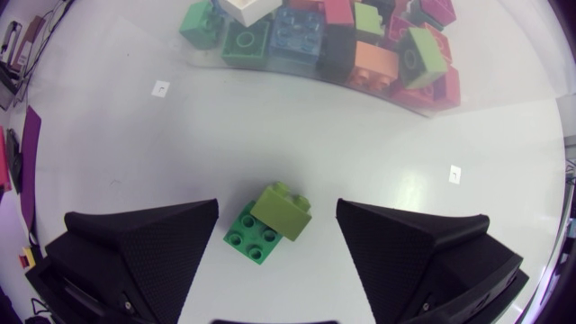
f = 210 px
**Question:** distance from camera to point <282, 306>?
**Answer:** Estimated at 13.7 centimetres.

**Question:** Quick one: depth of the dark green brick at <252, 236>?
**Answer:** The dark green brick at <252, 236> sits about 12.5 centimetres away.

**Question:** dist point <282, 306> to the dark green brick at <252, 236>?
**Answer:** Estimated: 7.9 centimetres.

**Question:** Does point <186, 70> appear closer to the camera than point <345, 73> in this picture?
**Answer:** no

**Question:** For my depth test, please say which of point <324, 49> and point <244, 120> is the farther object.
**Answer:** point <244, 120>

